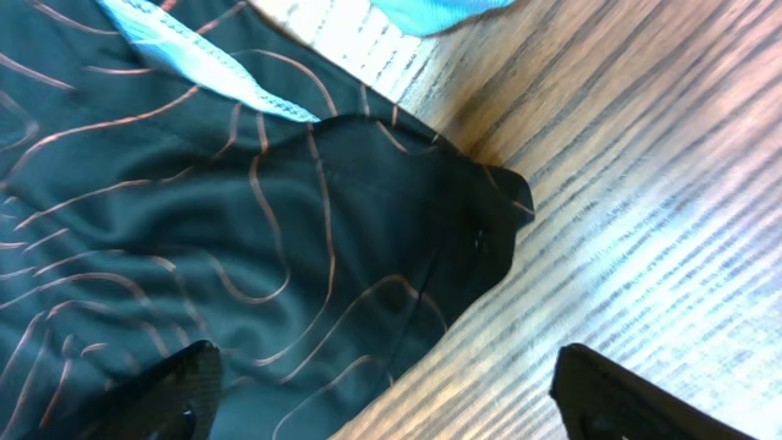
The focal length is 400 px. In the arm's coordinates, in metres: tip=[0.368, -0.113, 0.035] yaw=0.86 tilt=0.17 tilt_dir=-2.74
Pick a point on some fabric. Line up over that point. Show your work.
Fabric: at (253, 231)
Spot straight below the gripper: (405, 285)
Error right in the picture ≈ -0.051 m
Error up in the picture ≈ 0.015 m
Picture right, in the arm's axes = (cos(yaw), sin(yaw)) = (cos(0.86), sin(0.86)) = (0.652, 0.758)
Picture up, in the arm's axes = (-sin(yaw), cos(yaw)) = (-0.758, 0.652)
Move = error right * picture right + error up * picture up = -0.051 * (0.652, 0.758) + 0.015 * (-0.758, 0.652) = (-0.045, -0.029) m
New position = tip + move = (0.368, -0.113) + (-0.045, -0.029) = (0.323, -0.142) m
Length of the move = sqrt((-0.045)^2 + (-0.029)^2) = 0.054 m
Lined up before moving (within 0.02 m)? 0.054 >= 0.02, so no
